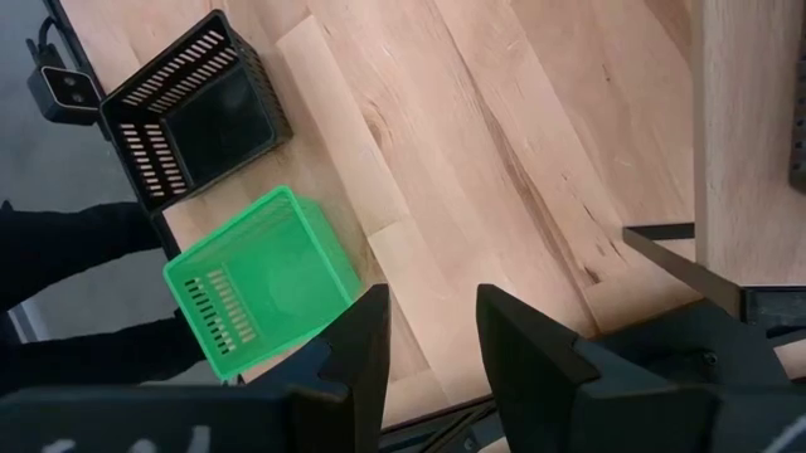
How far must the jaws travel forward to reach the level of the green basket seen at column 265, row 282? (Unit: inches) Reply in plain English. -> Looking down the gripper's axis, the fingertips are behind the green basket seen at column 265, row 282 by 9.9 inches.
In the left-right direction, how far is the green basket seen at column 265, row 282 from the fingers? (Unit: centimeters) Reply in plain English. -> Taken left-right from the claw, the green basket seen at column 265, row 282 is located 14.1 centimeters to the left.
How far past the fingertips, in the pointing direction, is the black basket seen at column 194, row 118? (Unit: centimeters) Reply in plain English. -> The forward distance from the fingertips along the gripper's axis to the black basket seen at column 194, row 118 is 30.7 centimeters.
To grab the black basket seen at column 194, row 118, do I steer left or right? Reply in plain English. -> The black basket seen at column 194, row 118 lies to the gripper's left.
